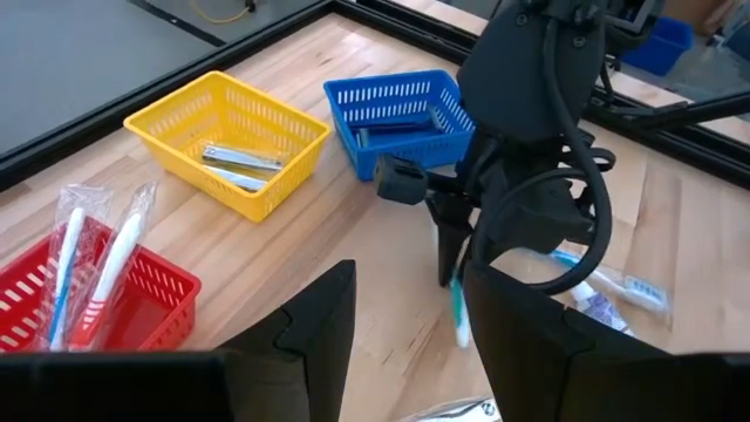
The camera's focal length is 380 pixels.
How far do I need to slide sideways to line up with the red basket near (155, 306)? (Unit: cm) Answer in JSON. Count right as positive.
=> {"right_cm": -18.3}
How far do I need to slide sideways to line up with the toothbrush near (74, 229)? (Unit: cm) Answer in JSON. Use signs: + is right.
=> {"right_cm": -21.9}
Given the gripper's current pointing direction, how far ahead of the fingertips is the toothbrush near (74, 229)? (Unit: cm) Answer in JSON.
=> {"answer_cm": 14.1}
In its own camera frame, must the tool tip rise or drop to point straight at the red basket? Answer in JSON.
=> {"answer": "down"}
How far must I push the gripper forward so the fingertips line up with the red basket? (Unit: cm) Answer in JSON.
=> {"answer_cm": 15.2}
